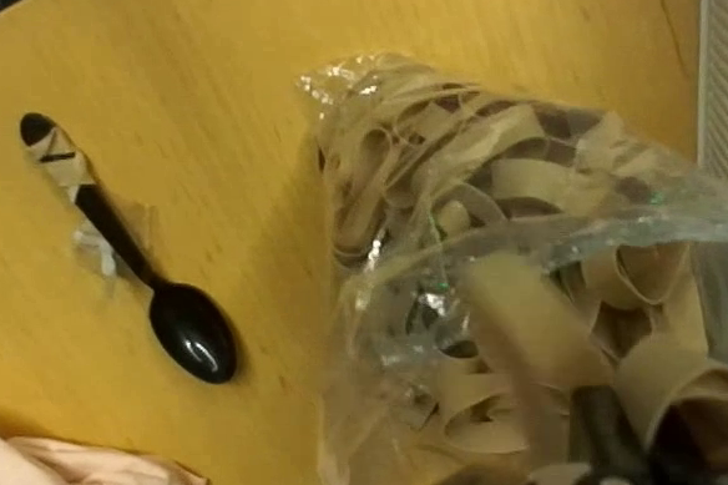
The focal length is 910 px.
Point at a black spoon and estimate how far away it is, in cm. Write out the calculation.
Pixel: (117, 237)
Edge pixels: (30, 113), (231, 381)
Apparent size = √((231 − 30)² + (381 − 113)²) = 335 px
Actual size ≈ 15.8 cm
Depth = focal length × actual size / apparent size = 910 × 15.8 / 335 = 42.9 cm
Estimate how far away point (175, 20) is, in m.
0.403
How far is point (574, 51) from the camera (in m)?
0.400
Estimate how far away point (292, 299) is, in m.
0.468
